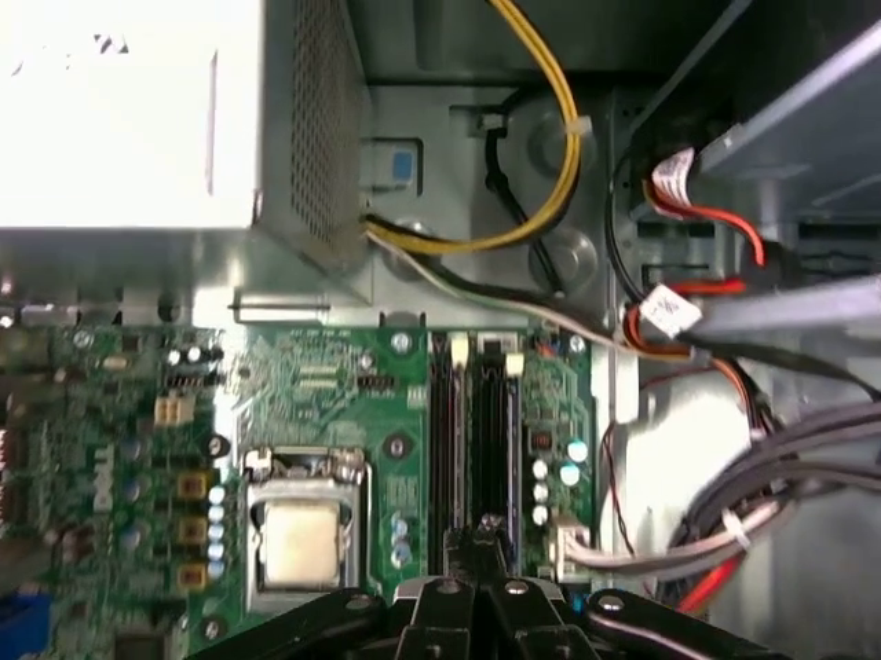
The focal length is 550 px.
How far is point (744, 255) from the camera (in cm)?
15.9
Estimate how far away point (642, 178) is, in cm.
19.9
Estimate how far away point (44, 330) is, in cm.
22.6
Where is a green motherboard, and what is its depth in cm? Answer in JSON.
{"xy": [212, 477], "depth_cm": 22.3}
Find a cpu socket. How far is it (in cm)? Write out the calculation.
Pixel: (307, 495)
Edges: (247, 530), (368, 530)
Apparent size = 368 - 247 = 121 px
Real size ≈ 4.9 cm
Distance = focal length * real size / apparent size = 550 * 4.9 / 121 = 22.3 cm
